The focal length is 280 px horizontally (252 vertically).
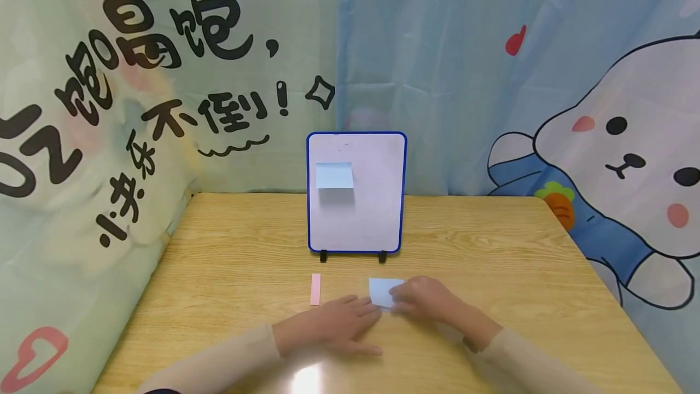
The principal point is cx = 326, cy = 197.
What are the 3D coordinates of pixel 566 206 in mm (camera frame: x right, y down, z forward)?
(639, 27, 743)

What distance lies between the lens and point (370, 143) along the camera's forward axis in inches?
23.24

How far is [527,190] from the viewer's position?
789 millimetres

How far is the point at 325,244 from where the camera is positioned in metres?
0.644

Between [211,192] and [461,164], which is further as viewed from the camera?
[211,192]

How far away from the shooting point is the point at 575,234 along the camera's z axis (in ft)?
2.332

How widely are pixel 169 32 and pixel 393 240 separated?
0.630 metres

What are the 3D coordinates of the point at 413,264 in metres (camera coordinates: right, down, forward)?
(0.200, 0.171, 0.648)

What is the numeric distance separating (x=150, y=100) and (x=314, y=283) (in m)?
0.546

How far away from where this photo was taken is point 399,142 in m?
0.586

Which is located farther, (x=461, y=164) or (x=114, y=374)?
(x=461, y=164)

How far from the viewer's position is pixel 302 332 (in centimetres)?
45.1

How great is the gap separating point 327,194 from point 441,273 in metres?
0.322

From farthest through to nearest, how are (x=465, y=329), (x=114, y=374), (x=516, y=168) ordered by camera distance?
(x=516, y=168) > (x=114, y=374) > (x=465, y=329)

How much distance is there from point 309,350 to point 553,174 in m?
0.766

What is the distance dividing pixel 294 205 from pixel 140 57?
488mm

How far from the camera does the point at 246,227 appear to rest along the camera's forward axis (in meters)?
0.733

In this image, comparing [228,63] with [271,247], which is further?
[271,247]

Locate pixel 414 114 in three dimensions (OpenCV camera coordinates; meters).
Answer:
(0.192, -0.201, 0.610)

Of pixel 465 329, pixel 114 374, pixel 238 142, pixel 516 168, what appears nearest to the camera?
pixel 465 329

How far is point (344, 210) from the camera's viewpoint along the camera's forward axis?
626 mm

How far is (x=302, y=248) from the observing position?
68.3 centimetres

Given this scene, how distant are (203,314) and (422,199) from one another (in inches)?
24.97
